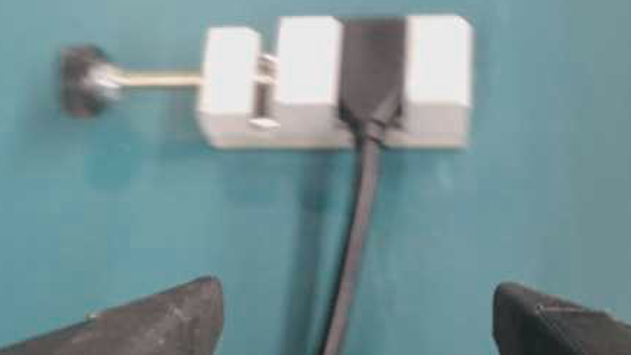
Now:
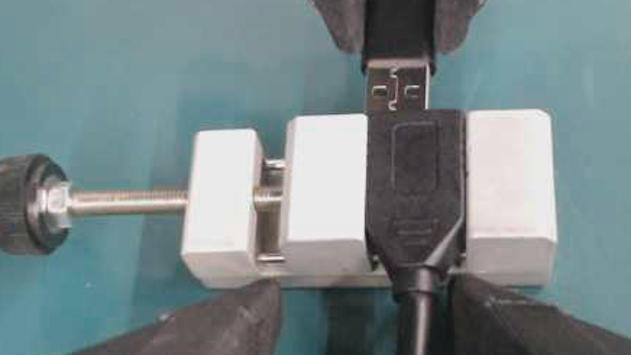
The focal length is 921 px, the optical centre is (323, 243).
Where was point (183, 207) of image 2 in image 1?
[199, 84]
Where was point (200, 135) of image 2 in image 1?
[211, 30]
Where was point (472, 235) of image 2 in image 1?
[408, 101]
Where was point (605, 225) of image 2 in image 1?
[509, 106]
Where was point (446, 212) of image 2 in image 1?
[388, 83]
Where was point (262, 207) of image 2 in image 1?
[260, 84]
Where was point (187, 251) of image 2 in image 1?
[203, 116]
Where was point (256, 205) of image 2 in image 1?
[256, 82]
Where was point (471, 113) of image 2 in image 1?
[411, 18]
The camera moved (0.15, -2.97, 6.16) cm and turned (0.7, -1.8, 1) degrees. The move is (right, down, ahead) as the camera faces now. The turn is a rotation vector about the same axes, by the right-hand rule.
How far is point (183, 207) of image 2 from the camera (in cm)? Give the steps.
Same point in image 1: (199, 84)
Lens distortion: small
Corrected for the turn = (199, 84) rotated by (-0.7, 1.8, -1) degrees = (226, 98)
Parallax in y = 98 - 207 = -109 px
Pixels from centre = 98 - 243 = -145 px
Depth = (focal length * move down - pixels from centre * move ahead) / parallax = (921 * (-2.97) - (-145) * 6.16) / (-109) = (-2735.37 - (-893.2)) / (-109) = -1842.17 / (-109) = 16.9 cm
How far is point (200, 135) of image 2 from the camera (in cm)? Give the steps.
Same point in image 1: (211, 30)
Lens distortion: small
Corrected for the turn = (211, 30) rotated by (-0.7, 1.8, -1) degrees = (237, 44)
Parallax in y = 44 - 135 = -91 px
Pixels from centre = 44 - 243 = -199 px
Depth = (focal length * move down - pixels from centre * move ahead) / parallax = (921 * (-2.97) - (-199) * 6.16) / (-91) = (-2735.37 - (-1225.84)) / (-91) = -1509.53 / (-91) = 16.6 cm
